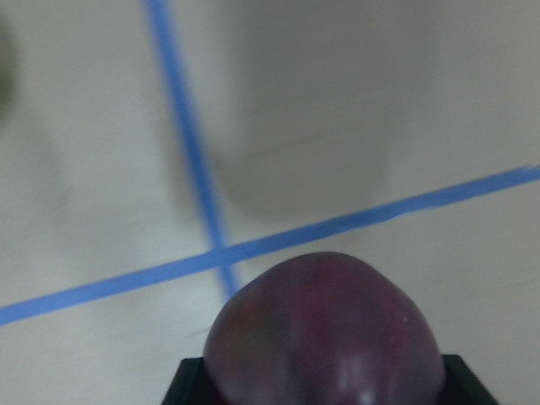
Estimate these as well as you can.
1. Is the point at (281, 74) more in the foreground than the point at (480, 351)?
Yes
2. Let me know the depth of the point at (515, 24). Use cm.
About 22.1 centimeters
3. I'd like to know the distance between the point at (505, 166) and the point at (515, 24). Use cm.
About 7.3 centimeters
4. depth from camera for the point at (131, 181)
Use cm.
About 22.7 centimeters
